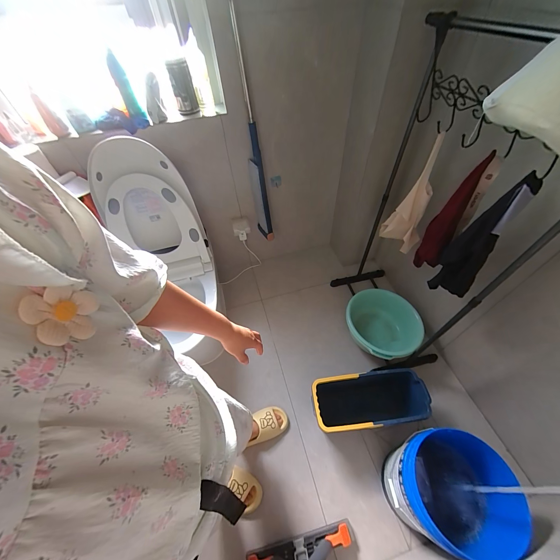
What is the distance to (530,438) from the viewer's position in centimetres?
94.6

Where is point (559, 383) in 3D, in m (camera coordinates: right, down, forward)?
(0.971, 0.359, 0.855)

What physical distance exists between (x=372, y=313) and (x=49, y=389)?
139.4 cm

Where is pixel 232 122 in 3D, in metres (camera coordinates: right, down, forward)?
(-0.205, -0.675, 1.069)

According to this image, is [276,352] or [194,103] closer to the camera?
[194,103]

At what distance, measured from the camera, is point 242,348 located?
533mm

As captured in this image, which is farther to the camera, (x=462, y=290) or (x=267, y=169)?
(x=267, y=169)

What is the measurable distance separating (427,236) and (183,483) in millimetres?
991

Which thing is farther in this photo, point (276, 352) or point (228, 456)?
point (276, 352)

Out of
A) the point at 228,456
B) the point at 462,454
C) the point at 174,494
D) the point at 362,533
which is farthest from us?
the point at 362,533

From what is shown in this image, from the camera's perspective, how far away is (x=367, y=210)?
1.54 metres

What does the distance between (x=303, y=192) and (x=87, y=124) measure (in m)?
1.03

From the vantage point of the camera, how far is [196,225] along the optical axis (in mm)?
1140

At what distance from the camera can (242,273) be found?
5.613 feet

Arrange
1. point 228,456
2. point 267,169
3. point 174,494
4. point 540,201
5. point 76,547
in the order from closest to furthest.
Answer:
point 76,547 < point 174,494 < point 228,456 < point 540,201 < point 267,169

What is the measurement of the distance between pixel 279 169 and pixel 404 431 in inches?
55.23

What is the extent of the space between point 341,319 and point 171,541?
4.402 ft

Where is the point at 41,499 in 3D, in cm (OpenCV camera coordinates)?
(-14.7, 13.5, 15.3)

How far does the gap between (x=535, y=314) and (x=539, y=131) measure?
2.419 feet

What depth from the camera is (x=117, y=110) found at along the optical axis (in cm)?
99.4

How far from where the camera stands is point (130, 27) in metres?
0.77

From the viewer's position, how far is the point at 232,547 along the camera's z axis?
35.75 inches

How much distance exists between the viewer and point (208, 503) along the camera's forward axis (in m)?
0.32
